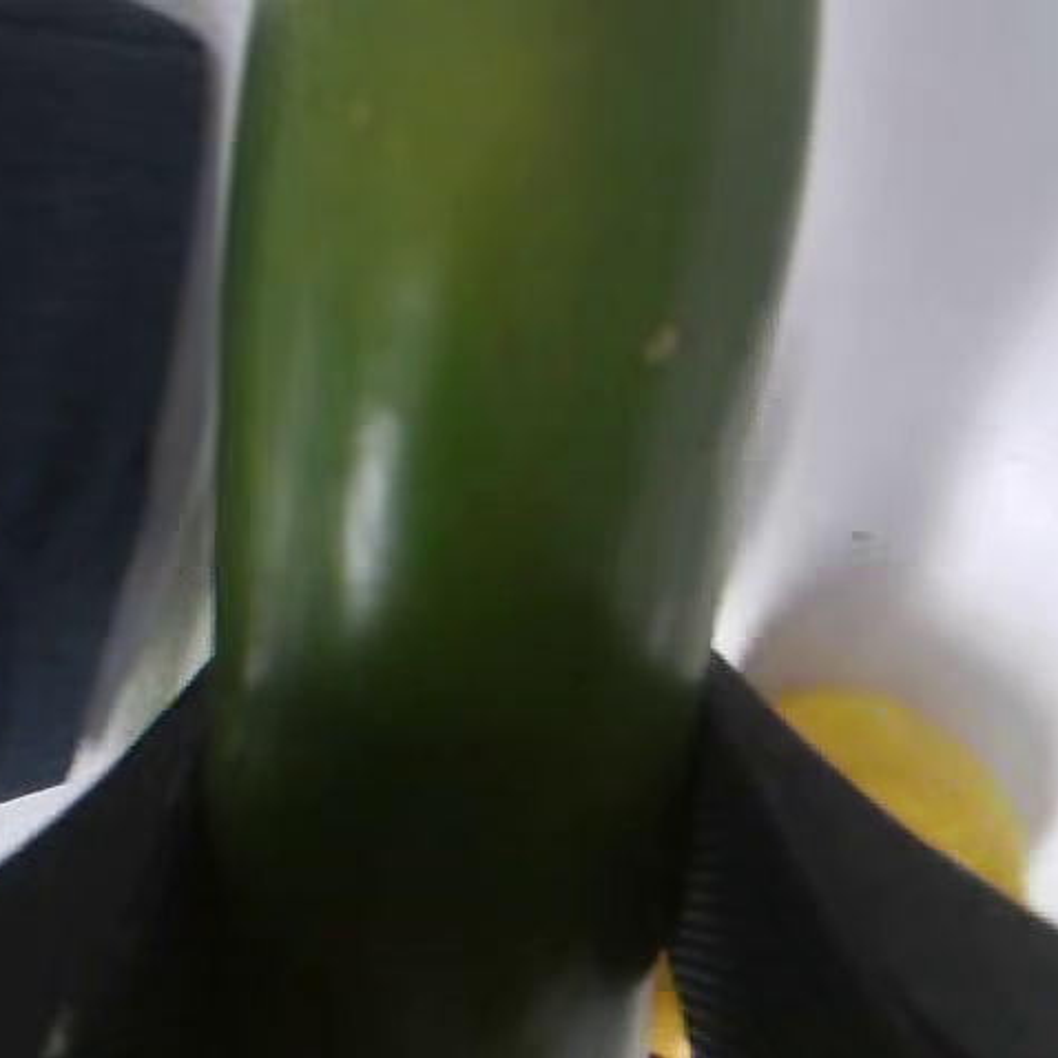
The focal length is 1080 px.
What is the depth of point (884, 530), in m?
0.231
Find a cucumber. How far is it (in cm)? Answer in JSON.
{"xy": [514, 209], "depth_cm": 6.7}
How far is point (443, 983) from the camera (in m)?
0.086
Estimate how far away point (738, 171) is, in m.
0.071
